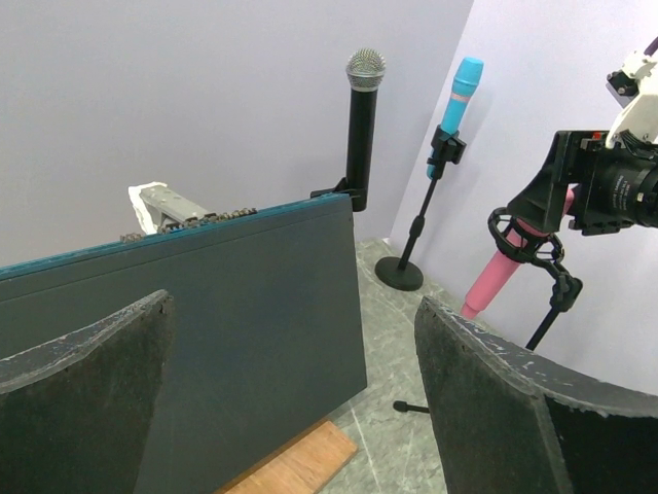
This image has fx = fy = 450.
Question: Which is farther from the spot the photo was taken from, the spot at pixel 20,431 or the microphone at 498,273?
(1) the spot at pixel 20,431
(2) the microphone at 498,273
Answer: (2) the microphone at 498,273

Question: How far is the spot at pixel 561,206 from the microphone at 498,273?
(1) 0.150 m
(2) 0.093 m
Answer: (1) 0.150 m

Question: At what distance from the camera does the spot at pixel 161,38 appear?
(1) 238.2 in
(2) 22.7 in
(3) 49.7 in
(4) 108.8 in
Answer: (2) 22.7 in

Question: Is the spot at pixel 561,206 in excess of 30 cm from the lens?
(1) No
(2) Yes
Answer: (2) Yes

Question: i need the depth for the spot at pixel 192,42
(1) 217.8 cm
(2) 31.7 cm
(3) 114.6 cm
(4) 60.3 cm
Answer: (4) 60.3 cm

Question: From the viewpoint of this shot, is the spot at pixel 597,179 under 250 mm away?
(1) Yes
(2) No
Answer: (2) No

